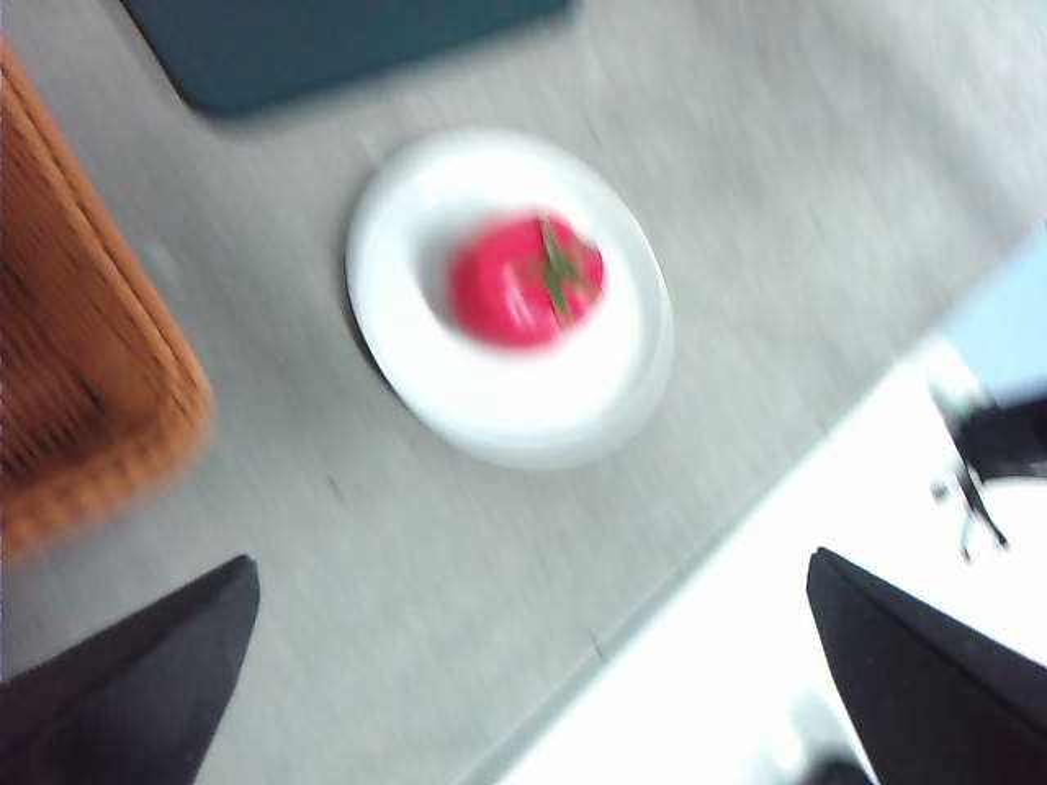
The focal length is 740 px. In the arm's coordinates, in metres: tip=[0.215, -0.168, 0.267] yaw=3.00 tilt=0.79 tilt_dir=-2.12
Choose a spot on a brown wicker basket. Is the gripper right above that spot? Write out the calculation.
Brown wicker basket: pixel (103, 385)
Where the gripper would land: (337, 635)
Offset right in the image ≈ -0.107 m
Offset up in the image ≈ 0.097 m
Image right, in the arm's axes = (cos(yaw), sin(yaw)) = (cos(3.00), sin(3.00)) = (-0.990, 0.141)
Image up, in the arm's axes = (-sin(yaw), cos(yaw)) = (-0.141, -0.990)
Move = offset right × image right + offset up × image up = -0.107 × (-0.990, 0.141) + 0.097 × (-0.141, -0.990) = (0.092, -0.111) m
New position = tip + move = (0.215, -0.168) + (0.092, -0.111) = (0.307, -0.279) m
Distance to move = √(0.092² + (-0.111)²) = 0.144 m
Lined up (within 0.02 m)? 0.144 ≥ 0.02, so no
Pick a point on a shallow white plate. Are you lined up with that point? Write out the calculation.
Shallow white plate: pixel (553, 408)
Where the gripper would land: (337, 635)
Offset right in the image ≈ 0.106 m
Offset up in the image ≈ 0.121 m
Image right, in the arm's axes = (cos(yaw), sin(yaw)) = (cos(3.00), sin(3.00)) = (-0.990, 0.141)
Image up, in the arm's axes = (-sin(yaw), cos(yaw)) = (-0.141, -0.990)
Move = offset right × image right + offset up × image up = 0.106 × (-0.990, 0.141) + 0.121 × (-0.141, -0.990) = (-0.122, -0.105) m
New position = tip + move = (0.215, -0.168) + (-0.122, -0.105) = (0.093, -0.273) m
Distance to move = √((-0.122)² + (-0.105)²) = 0.161 m
Lined up (within 0.02 m)? 0.161 ≥ 0.02, so no
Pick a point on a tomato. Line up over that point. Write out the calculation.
Tomato: pixel (525, 277)
Where the gripper would land: (337, 635)
Offset right in the image ≈ 0.067 m
Offset up in the image ≈ 0.165 m
Image right, in the arm's axes = (cos(yaw), sin(yaw)) = (cos(3.00), sin(3.00)) = (-0.990, 0.141)
Image up, in the arm's axes = (-sin(yaw), cos(yaw)) = (-0.141, -0.990)
Move = offset right × image right + offset up × image up = 0.067 × (-0.990, 0.141) + 0.165 × (-0.141, -0.990) = (-0.090, -0.154) m
New position = tip + move = (0.215, -0.168) + (-0.090, -0.154) = (0.125, -0.322) m
Distance to move = √((-0.090)² + (-0.154)²) = 0.178 m
Lined up already (within 0.02 m)? 0.178 ≥ 0.02, so no
